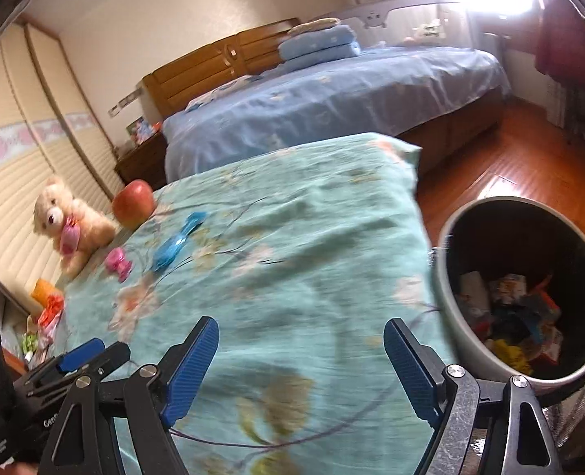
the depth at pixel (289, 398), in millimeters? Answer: 128 millimeters
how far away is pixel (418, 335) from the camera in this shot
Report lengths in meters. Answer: 0.133 meters
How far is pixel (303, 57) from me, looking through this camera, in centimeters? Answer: 137.7 centimeters
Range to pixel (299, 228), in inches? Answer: 9.5 inches
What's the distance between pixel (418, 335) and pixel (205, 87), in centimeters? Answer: 257.0 centimeters
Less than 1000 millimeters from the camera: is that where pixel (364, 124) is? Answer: Yes
